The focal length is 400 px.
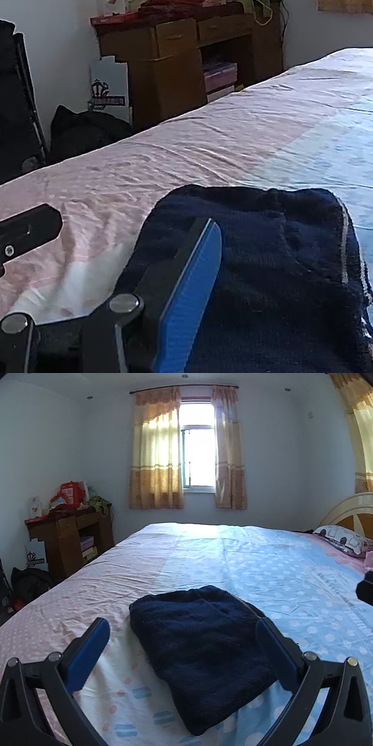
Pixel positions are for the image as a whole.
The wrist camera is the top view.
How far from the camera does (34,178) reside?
2.317 ft

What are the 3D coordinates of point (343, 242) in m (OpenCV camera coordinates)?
(0.117, 0.045, 0.282)

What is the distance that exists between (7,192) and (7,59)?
4.471ft

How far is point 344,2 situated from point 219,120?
1.76 meters

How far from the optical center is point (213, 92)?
2.26 meters

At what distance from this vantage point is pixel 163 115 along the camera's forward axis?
6.636 ft

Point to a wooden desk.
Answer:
[192,54]

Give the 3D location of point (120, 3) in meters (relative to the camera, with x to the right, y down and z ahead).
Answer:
(-0.428, -0.994, 2.050)

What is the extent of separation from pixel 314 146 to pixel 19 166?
1.61m

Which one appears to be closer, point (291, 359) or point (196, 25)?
point (291, 359)

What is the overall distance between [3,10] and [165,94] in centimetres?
99.8

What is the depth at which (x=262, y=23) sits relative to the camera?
234.5 cm

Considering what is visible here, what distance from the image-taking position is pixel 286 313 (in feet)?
0.79

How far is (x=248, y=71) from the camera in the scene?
2417 mm

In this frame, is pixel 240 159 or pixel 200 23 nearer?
pixel 240 159

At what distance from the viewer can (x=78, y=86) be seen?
86.91 inches

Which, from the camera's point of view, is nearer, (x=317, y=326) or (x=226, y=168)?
(x=317, y=326)

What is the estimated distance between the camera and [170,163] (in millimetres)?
685
